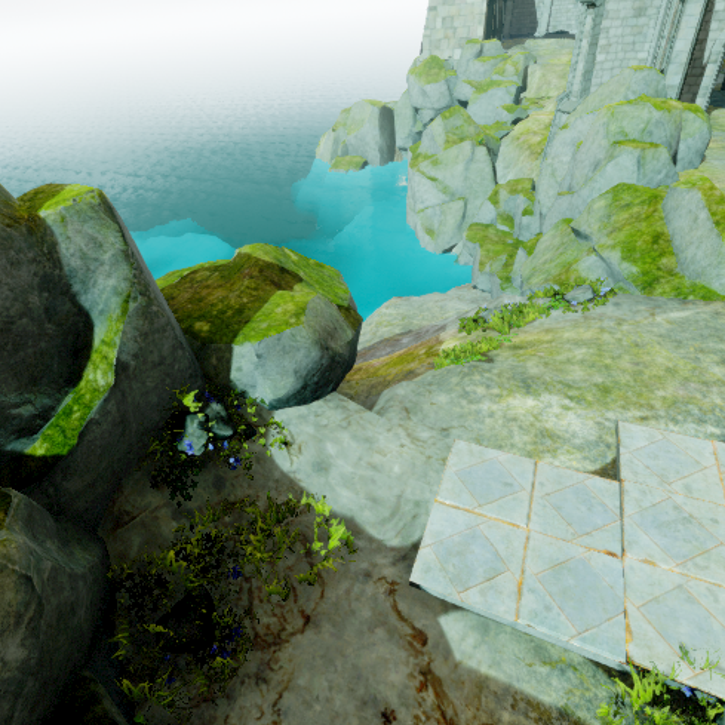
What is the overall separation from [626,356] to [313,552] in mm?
6730

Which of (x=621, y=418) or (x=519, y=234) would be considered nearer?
(x=621, y=418)

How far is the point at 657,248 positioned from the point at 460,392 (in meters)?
7.77

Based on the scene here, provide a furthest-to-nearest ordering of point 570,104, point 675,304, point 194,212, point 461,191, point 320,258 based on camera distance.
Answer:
point 194,212, point 320,258, point 461,191, point 570,104, point 675,304

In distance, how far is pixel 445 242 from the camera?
30.0 meters

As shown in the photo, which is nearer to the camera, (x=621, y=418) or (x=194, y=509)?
(x=194, y=509)

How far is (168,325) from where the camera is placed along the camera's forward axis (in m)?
5.74

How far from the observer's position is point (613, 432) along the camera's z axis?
303 inches

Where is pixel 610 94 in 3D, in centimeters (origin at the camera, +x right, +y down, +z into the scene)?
(952, -1047, 1863)

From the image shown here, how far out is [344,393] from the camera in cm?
1188

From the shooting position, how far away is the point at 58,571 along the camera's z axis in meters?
3.89

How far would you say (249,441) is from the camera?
6.68 metres

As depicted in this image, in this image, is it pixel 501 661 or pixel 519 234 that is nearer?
pixel 501 661

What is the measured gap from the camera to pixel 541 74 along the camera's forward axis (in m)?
38.9

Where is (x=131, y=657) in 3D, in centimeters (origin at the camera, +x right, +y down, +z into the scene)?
(-245, 308, 501)

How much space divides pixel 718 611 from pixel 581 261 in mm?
10596

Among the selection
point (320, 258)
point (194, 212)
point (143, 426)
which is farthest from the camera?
point (194, 212)

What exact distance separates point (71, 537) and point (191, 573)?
53.7 inches

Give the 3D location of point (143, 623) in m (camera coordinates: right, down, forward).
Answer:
(-2.35, 2.76, 5.06)

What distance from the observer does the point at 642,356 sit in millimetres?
9141

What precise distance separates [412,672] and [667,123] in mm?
17073

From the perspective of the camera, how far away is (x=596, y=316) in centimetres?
1051

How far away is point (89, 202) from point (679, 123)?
1765cm
